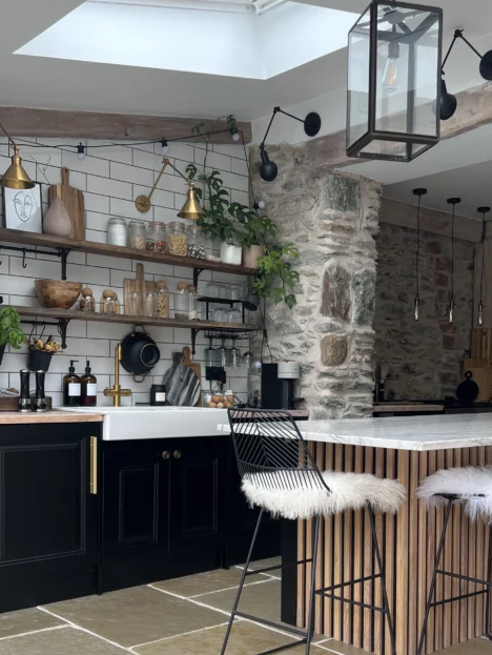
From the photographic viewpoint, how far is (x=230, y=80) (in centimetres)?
477

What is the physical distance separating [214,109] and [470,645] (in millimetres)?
3534

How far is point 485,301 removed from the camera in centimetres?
810

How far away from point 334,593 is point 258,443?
2.72ft

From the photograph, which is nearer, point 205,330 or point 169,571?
point 169,571

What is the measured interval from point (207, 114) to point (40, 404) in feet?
7.10

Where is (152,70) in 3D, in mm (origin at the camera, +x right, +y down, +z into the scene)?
(-486, -1341, 4518)

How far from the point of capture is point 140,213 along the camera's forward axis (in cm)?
538

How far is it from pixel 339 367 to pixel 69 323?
1.77m

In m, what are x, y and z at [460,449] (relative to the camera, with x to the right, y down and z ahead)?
(0.93, 0.53, 3.52)

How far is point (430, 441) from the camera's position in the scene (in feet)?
9.08

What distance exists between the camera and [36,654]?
10.7ft

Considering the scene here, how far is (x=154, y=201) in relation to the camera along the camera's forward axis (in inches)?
215

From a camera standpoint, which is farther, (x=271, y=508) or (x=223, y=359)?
(x=223, y=359)

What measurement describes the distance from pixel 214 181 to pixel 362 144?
9.09 ft

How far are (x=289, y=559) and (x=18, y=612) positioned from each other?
1338 millimetres

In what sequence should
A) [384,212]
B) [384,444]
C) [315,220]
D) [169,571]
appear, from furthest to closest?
1. [384,212]
2. [315,220]
3. [169,571]
4. [384,444]

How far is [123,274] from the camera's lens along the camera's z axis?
5.28 metres

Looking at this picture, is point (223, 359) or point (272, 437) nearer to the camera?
point (272, 437)

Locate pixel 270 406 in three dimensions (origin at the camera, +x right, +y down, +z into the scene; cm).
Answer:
(16, 52, 539)

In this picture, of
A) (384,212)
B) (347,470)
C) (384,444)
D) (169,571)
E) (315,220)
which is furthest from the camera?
(384,212)

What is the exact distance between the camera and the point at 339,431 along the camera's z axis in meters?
3.19

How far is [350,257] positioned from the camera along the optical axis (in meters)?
5.56
